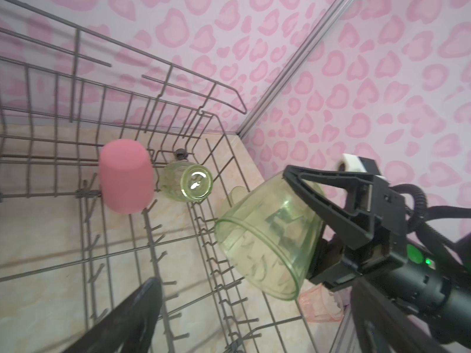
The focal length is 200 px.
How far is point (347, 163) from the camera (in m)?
0.243
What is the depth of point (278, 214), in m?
0.161
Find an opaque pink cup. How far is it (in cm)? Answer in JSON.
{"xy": [125, 180], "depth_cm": 29.7}
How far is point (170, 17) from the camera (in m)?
0.396
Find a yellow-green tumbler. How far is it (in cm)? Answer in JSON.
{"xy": [189, 183], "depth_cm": 36.4}
